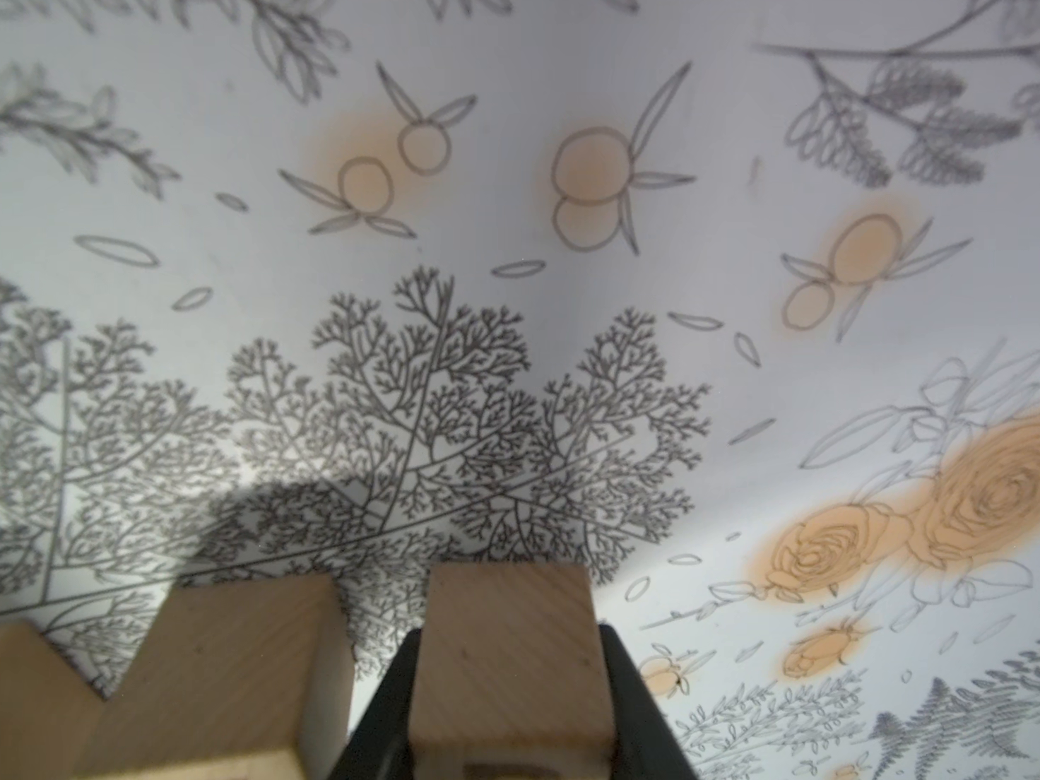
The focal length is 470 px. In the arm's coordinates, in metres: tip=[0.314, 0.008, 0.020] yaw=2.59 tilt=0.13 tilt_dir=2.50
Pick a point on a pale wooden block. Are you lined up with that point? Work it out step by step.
Pale wooden block: pixel (509, 713)
Where the gripper would land: (502, 614)
Gap right in the picture ≈ -0.002 m
Gap up in the picture ≈ 0.017 m (measured parallel to the ground, though from here the point appears below the landing spot)
Picture right, in the arm's axes = (cos(yaw), sin(yaw)) = (cos(2.59), sin(2.59)) = (-0.852, 0.524)
Picture up, in the arm's axes = (-sin(yaw), cos(yaw)) = (-0.524, -0.852)
Move = gap right · picture right + gap up · picture up = -0.002 · (-0.852, 0.524) + 0.017 · (-0.524, -0.852) = (-0.007, -0.016) m
New position = tip + move = (0.314, 0.008) + (-0.007, -0.016) = (0.307, -0.008) m
Distance to move = √((-0.007)² + (-0.016)²) = 0.017 m
Lined up (within 0.02 m)? 0.017 < 0.02, so yes
